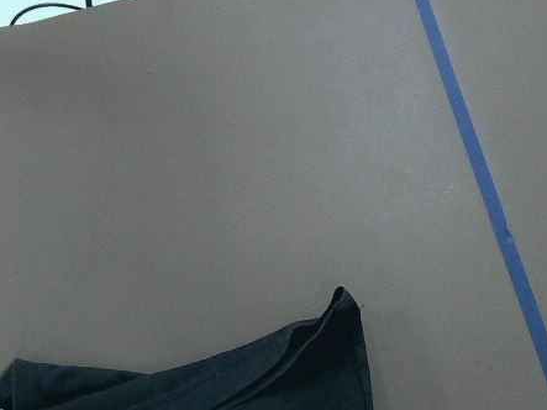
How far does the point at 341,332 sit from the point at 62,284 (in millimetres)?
192

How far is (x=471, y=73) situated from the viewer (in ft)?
1.333

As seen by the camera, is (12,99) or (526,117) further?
(12,99)

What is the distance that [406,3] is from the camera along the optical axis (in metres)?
0.439

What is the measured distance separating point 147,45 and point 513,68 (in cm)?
27.8

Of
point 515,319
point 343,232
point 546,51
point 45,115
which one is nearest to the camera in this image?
point 515,319

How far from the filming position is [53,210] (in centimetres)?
42.0

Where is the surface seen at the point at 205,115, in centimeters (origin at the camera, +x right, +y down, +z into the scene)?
(-5.0, -6.6, 43.0)

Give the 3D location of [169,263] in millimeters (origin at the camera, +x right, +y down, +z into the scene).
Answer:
(-69, 40, 389)

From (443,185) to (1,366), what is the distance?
1.032 feet

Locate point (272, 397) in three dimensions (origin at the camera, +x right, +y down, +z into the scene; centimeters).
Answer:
(-0.1, 11.6, 34.1)

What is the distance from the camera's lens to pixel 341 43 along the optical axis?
17.12 inches

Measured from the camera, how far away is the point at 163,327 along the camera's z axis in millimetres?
373

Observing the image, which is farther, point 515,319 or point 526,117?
point 526,117

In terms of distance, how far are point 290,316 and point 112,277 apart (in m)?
0.124

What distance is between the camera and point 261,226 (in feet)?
1.274

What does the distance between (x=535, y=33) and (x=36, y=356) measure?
412 mm

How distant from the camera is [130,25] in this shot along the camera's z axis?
1.556 feet

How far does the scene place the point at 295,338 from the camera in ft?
1.155

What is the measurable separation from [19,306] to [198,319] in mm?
125

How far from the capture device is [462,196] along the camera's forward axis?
37.2 cm

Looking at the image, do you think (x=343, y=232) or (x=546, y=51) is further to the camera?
(x=546, y=51)

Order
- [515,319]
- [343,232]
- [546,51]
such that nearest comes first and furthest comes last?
[515,319]
[343,232]
[546,51]
